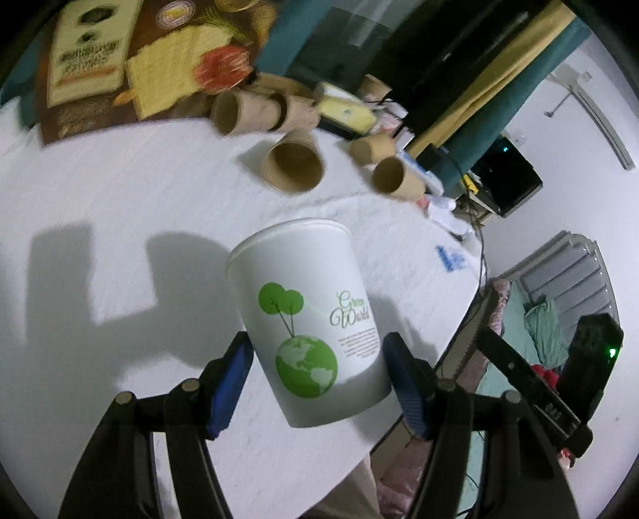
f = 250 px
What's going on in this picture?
A black two-fingered gripper with blue pads holds a cup over a white-covered table, with more cups and packages at the far side and a bed in the background.

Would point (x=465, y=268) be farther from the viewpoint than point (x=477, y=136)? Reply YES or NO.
NO

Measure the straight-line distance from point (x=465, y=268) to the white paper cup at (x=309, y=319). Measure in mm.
484 mm

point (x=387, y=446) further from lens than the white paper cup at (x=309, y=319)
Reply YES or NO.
YES

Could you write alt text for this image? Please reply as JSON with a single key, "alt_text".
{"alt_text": "A black and blue gripper holding a white cup with a green globe and plant design above a white-covered table, with brown cups lying behind it."}

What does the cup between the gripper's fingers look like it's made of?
Paper or thin cardboard

